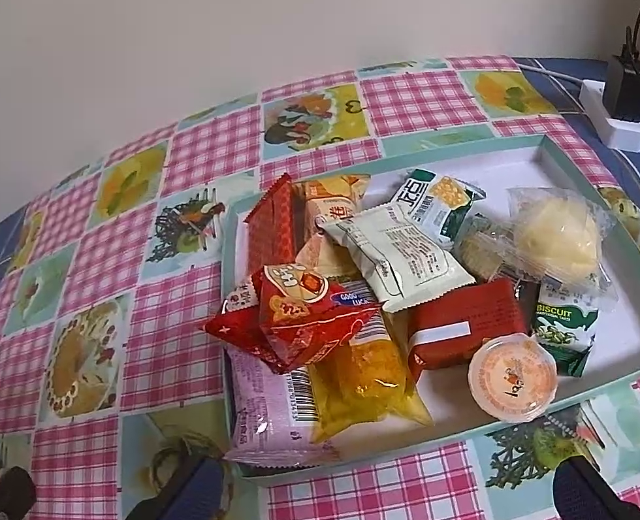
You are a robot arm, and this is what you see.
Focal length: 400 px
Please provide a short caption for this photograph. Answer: Assorted packaged snacks in a shallow box
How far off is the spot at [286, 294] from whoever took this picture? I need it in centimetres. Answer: That's 19.1 cm.
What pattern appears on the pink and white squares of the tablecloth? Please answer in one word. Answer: Checked
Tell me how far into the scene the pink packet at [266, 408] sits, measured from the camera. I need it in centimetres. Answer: It's about 20.2 cm away.
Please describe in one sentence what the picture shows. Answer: A shallow box with a pale green rim holds a variety of wrapped snacks and a small sealed cup on a table covered with a colourful patterned tablecloth.
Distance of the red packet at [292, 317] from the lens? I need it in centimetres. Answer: It's roughly 18.4 cm from the lens.
